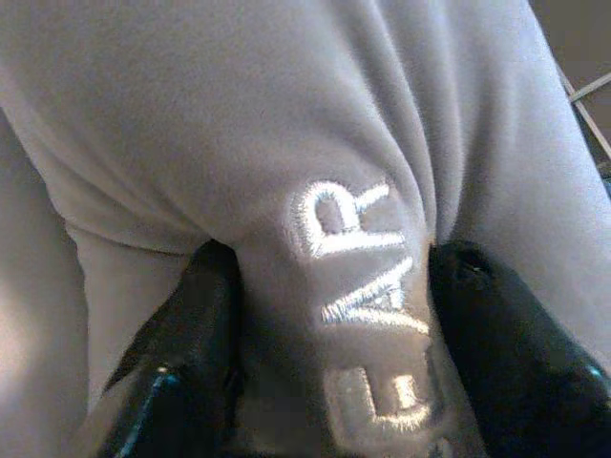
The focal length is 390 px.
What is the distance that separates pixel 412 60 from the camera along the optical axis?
0.089 m

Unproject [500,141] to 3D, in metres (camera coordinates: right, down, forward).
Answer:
(0.049, -0.023, 0.099)

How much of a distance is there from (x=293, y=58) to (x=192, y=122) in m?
0.022

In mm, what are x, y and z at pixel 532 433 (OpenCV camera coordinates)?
(36, 33, 63)

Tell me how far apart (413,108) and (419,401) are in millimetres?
61

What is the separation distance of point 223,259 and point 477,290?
5.0cm

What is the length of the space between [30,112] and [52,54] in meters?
0.016

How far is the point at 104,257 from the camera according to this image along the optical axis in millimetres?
108

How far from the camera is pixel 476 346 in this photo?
2.90 inches

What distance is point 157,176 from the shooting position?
2.96 inches

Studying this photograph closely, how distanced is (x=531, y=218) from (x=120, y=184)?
0.099 m

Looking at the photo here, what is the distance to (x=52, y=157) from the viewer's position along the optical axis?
0.287 feet

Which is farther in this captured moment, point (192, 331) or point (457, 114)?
point (457, 114)

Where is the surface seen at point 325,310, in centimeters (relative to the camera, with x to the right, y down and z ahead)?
(0.3, 1.4, 6.8)

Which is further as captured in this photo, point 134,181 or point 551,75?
point 551,75

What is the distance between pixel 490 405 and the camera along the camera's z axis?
0.233 feet

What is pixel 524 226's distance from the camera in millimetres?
101

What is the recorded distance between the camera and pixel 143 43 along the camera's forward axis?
6.6 cm

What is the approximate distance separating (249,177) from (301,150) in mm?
11

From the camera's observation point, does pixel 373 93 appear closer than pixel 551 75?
Yes

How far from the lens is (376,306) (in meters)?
0.071
